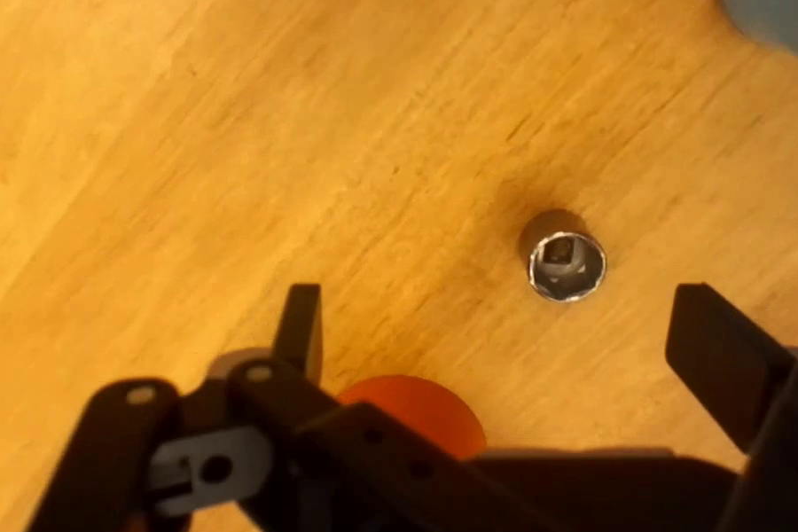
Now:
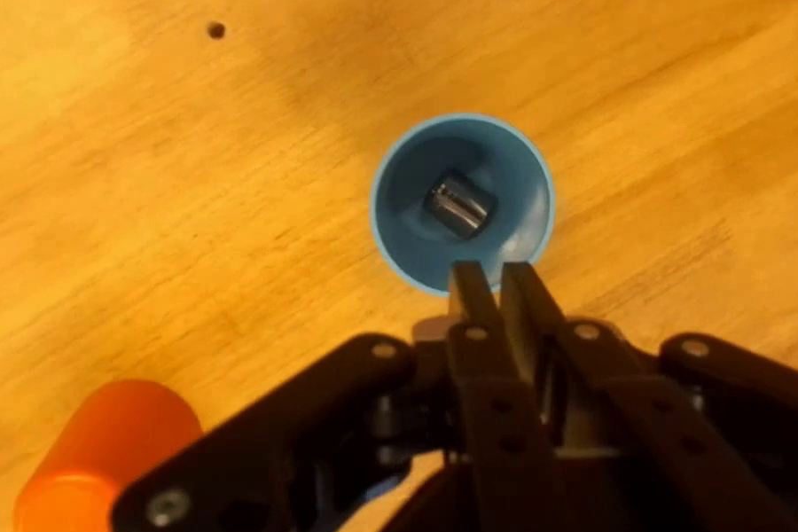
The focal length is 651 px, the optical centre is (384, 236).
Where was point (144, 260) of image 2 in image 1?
[327, 233]
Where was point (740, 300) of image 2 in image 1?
out of view
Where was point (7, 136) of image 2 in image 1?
[103, 128]
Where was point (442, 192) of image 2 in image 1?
moved
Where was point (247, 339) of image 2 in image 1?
[495, 296]
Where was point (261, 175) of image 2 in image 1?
[448, 61]
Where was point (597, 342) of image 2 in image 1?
on the gripper
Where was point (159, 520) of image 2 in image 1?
on the gripper
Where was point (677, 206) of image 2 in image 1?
out of view
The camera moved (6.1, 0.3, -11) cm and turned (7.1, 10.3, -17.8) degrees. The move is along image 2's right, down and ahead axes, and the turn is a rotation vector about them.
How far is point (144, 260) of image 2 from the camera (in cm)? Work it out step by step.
Match in image 1: (327, 233)
Lens distortion: small
Without the rotation = (327, 233) rotated by (-7.1, -10.3, 17.8) degrees = (198, 278)
Disparity in x = 198 - 144 = 54 px
Pixels from centre = 198 - 384 = -186 px
Depth = (focal length * move right - pixels from centre * move ahead) / disparity = (651 * 6.1 - (-186) * (-11)) / 54 = (3971.1 - 2046) / 54 = 1925.1 / 54 = 35.6 cm
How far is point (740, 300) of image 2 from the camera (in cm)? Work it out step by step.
Match in image 1: out of view, so can't triangulate
Depth ≈ 36.4 cm
